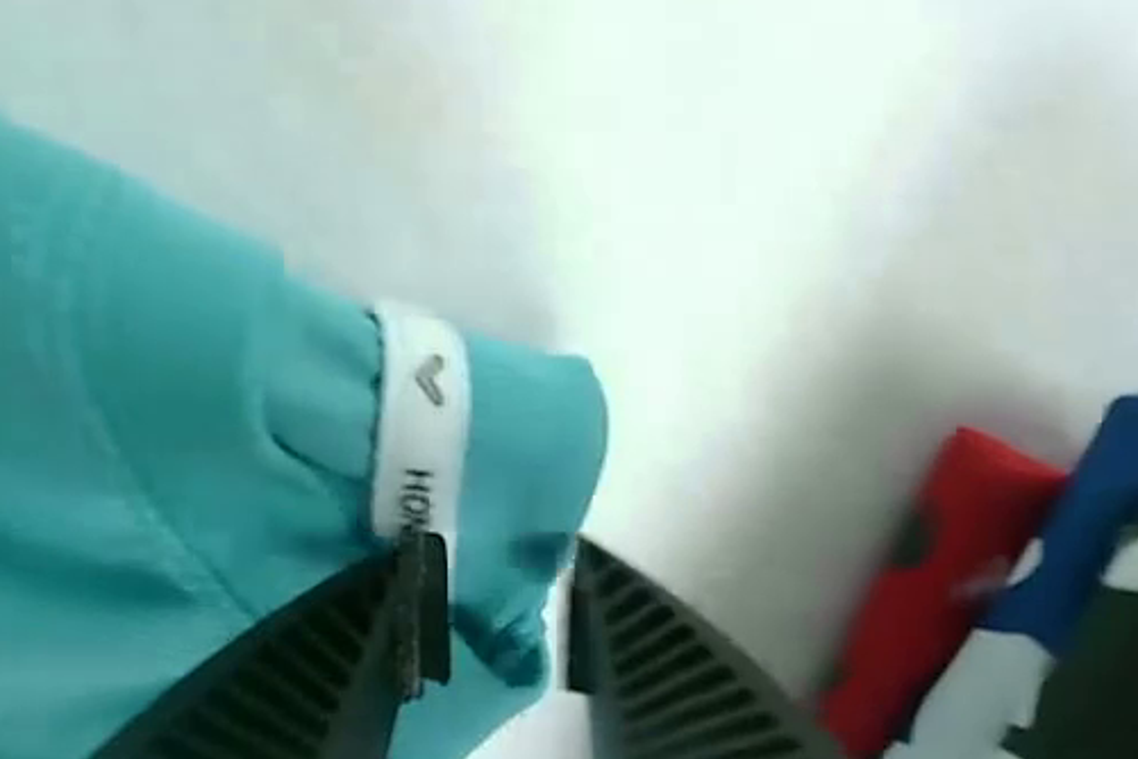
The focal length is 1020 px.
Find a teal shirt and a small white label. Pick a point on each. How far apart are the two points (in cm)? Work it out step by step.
Teal shirt: at (67, 428), depth ≈ 12.0 cm
Small white label: at (425, 394), depth ≈ 12.0 cm
Offset in the image plane ≈ 4.2 cm
Depth offset = 12.0 - 12.0 = 0.0 cm
Distance = √(offset in the image plane² + depth offset²) = √(4.2² + 0.0²) = 4.2 cm
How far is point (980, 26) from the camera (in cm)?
11.9
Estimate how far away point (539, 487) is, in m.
0.128
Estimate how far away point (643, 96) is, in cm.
12.1
